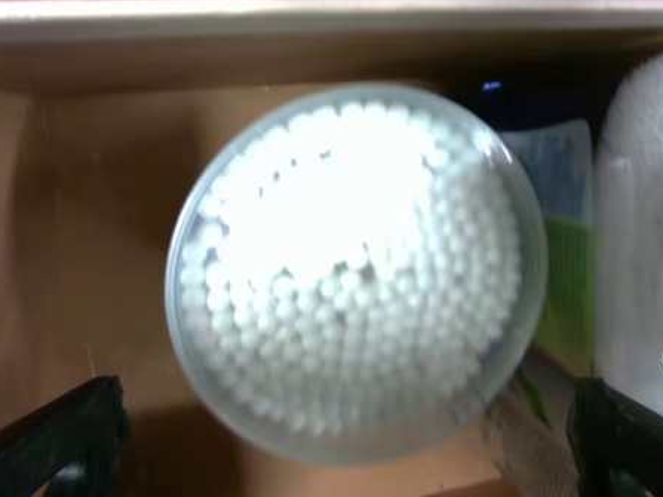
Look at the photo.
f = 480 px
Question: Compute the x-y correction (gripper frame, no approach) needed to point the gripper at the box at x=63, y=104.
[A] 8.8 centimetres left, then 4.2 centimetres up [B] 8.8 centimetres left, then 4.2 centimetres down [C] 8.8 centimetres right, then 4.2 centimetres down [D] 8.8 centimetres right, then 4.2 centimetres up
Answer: [A] 8.8 centimetres left, then 4.2 centimetres up

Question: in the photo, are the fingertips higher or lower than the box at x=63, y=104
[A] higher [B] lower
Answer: [B] lower

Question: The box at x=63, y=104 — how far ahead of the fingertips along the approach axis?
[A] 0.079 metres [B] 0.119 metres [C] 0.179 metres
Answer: [A] 0.079 metres

